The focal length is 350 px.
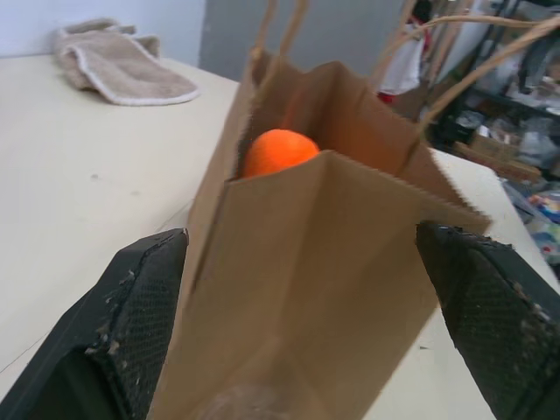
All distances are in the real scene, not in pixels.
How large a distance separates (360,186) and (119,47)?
1.850ft

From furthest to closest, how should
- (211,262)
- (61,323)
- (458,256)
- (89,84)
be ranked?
(89,84), (211,262), (458,256), (61,323)

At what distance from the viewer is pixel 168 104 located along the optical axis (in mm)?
519

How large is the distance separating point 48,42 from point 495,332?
0.703 m

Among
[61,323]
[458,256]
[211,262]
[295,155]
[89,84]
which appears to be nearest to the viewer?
[61,323]

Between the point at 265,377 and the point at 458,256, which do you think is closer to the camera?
the point at 458,256

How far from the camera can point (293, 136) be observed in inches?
7.43

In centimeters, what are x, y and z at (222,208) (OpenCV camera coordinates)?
(-1.6, -0.1, 9.8)

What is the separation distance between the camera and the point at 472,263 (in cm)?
7.6

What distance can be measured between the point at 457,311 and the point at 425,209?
3.5 cm

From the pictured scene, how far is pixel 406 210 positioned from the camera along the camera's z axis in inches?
4.30

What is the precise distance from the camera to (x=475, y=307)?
0.074 m

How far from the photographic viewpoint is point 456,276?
8.2 cm

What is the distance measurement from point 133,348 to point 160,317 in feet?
0.046

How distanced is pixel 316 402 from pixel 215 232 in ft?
0.414

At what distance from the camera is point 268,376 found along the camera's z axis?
0.188 metres

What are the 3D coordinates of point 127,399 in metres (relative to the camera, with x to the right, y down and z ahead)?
(-0.027, 0.034, 0.062)

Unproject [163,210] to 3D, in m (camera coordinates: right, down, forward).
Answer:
(-0.108, 0.000, 0.321)

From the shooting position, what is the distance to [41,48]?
0.545 meters

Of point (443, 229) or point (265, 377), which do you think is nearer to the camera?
point (443, 229)

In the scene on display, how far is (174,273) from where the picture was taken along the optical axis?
8.7cm

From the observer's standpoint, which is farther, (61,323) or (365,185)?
(365,185)

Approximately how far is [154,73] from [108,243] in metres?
0.390
